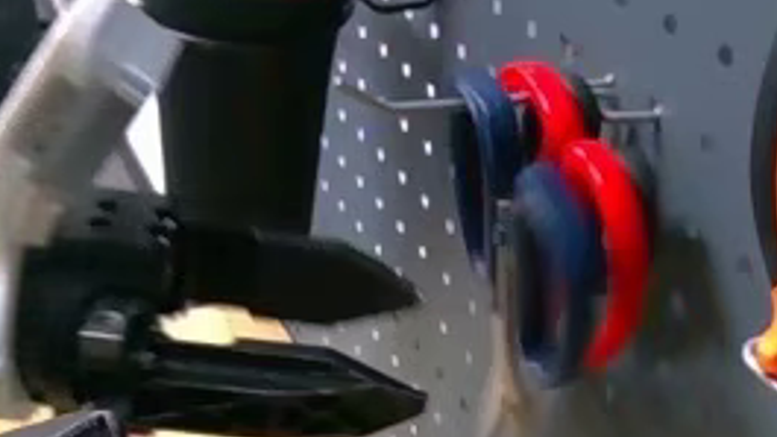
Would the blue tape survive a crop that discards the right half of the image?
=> no
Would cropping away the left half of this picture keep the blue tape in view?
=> yes
